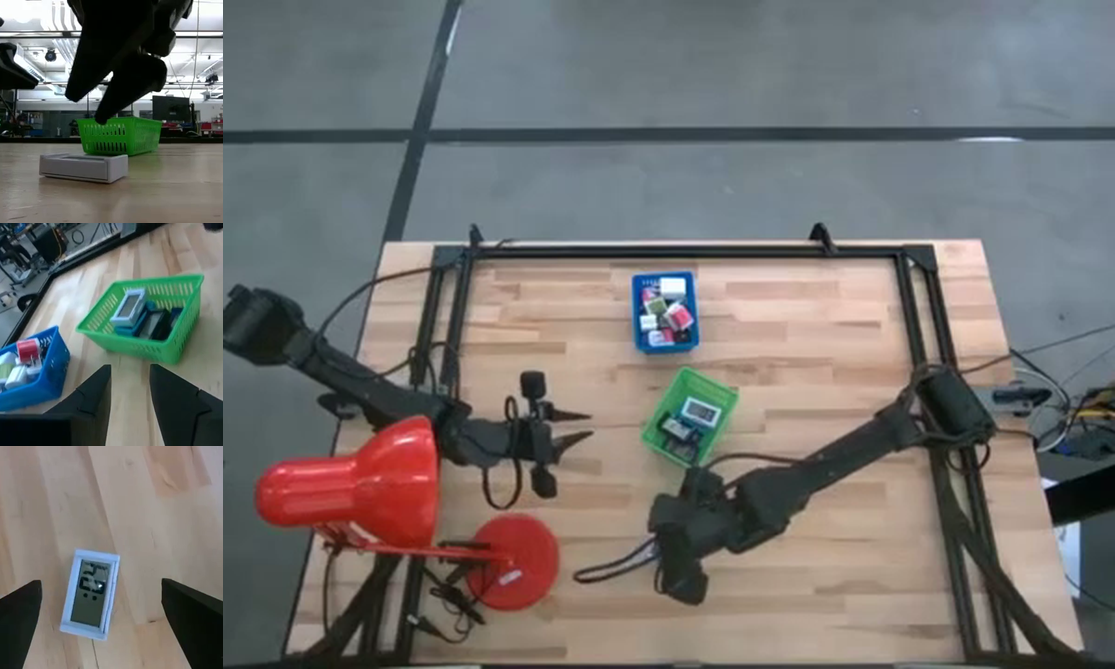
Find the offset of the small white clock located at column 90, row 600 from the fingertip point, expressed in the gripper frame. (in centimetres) left 0.8 cm, down 2.6 cm, forward 3.0 cm
